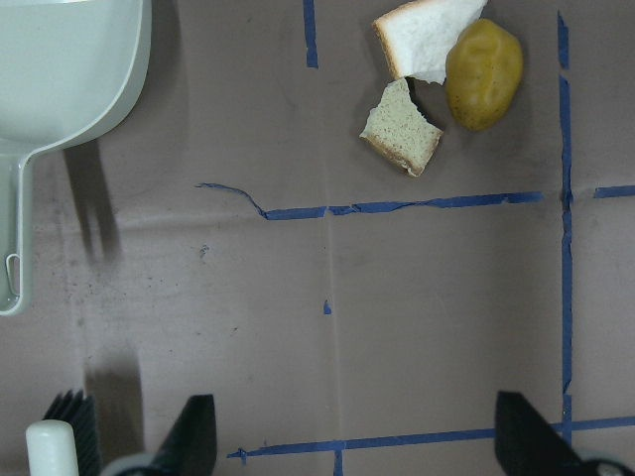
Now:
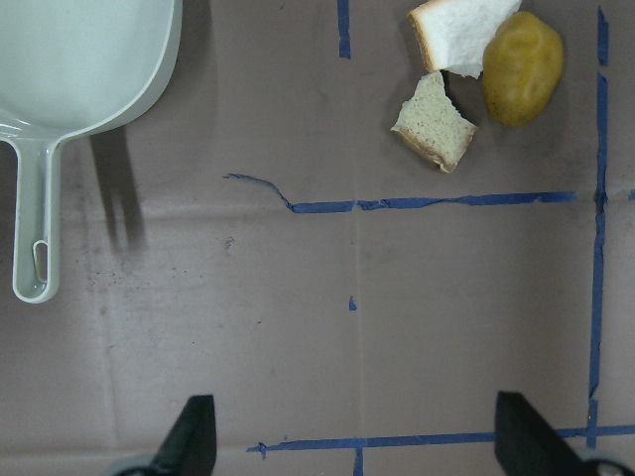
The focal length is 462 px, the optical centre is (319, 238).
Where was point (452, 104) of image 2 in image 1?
[418, 110]
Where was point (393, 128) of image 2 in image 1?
[361, 134]
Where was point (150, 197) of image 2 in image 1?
[124, 209]
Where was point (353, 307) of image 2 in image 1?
[328, 311]
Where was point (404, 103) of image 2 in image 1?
[371, 110]
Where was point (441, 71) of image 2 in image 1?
[406, 78]
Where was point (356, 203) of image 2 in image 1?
[328, 209]
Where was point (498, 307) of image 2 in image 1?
[470, 307]
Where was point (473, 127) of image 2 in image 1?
[439, 131]
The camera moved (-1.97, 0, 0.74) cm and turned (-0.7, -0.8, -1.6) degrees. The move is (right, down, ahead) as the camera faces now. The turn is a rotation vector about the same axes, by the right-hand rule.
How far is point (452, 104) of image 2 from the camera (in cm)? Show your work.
Match in image 1: (418, 110)
Lens distortion: small
With the camera's turn undone = (418, 110) rotated by (0.7, 0.8, 1.6) degrees = (429, 106)
Disparity in x = 429 - 452 = -23 px
Pixels from centre = 429 - 319 = 110 px
Depth = (focal length × move right - pixels from centre × move ahead) / disparity = (462 × (-1.97) - 110 × 0.74) / (-23) = (-910.14 - 81.4) / (-23) = -991.54 / (-23) = 43.1 cm
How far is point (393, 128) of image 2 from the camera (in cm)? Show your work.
Match in image 1: (361, 134)
Lens distortion: small
With the camera's turn undone = (361, 134) rotated by (0.7, 0.8, 1.6) degrees = (371, 129)
Disparity in x = 371 - 393 = -22 px
Pixels from centre = 371 - 319 = 52 px
Depth = (focal length × move right - pixels from centre × move ahead) / disparity = (462 × (-1.97) - 52 × 0.74) / (-22) = (-910.14 - 38.48) / (-22) = -948.62 / (-22) = 43.1 cm
